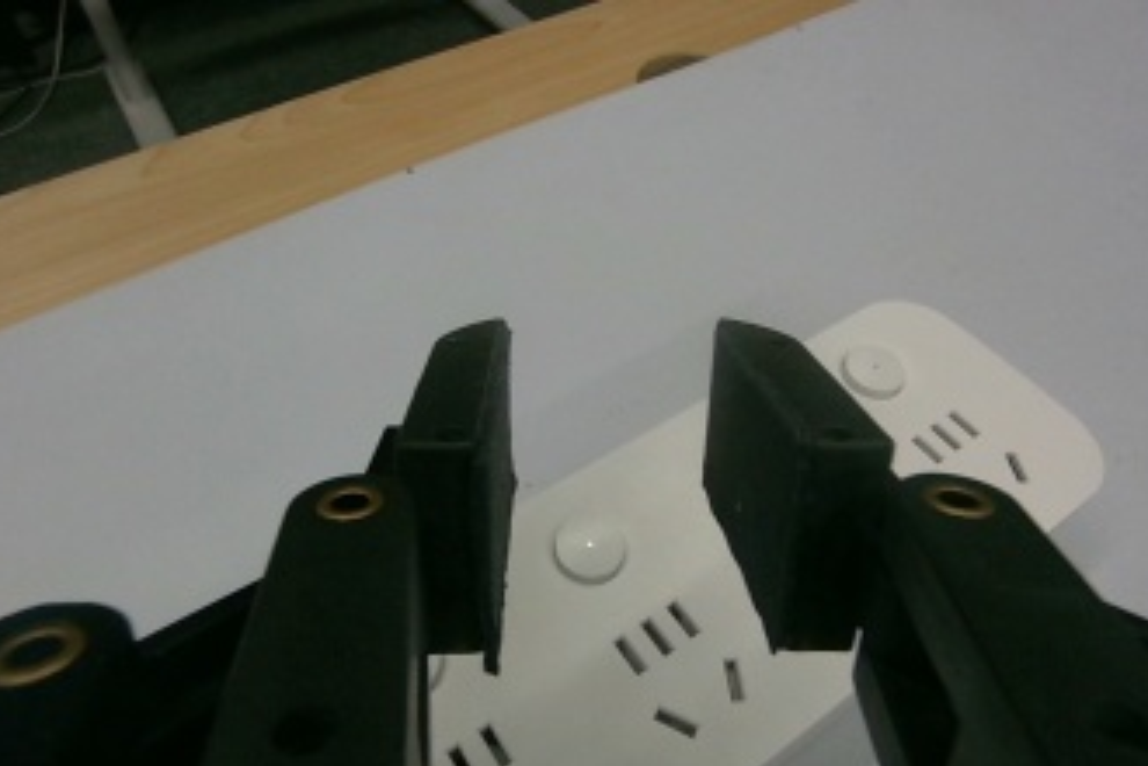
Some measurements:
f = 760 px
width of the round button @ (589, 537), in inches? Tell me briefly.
It's about 0.5 in across.
